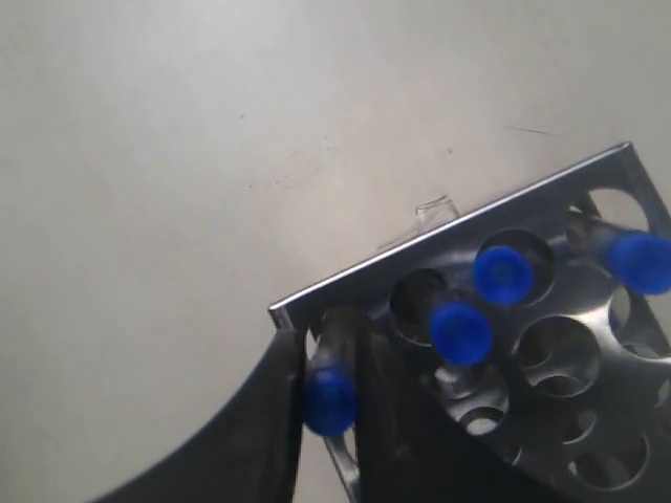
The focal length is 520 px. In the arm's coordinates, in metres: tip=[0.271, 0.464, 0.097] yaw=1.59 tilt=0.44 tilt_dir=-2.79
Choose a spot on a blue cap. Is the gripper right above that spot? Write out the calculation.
Blue cap: at (462, 337)
Spot straight below the gripper: (331, 367)
Gap right in the picture ≈ 0.028 m
Gap up in the picture ≈ 0.009 m
Picture right, in the arm's axes = (cos(yaw), sin(yaw)) = (cos(1.59), sin(1.59)) = (-0.019, 1.000)
Picture up, in the arm's axes = (-sin(yaw), cos(yaw)) = (-1.000, -0.019)
Move = gap right * picture right + gap up * picture up = 0.028 * (-0.019, 1.000) + 0.009 * (-1.000, -0.019) = (-0.010, 0.028) m
New position = tip + move = (0.271, 0.464) + (-0.010, 0.028) = (0.261, 0.492) m
Distance to move = sqrt((-0.010)^2 + 0.028^2) = 0.030 m
Lined up (within 0.02 m)? 0.030 >= 0.02, so no
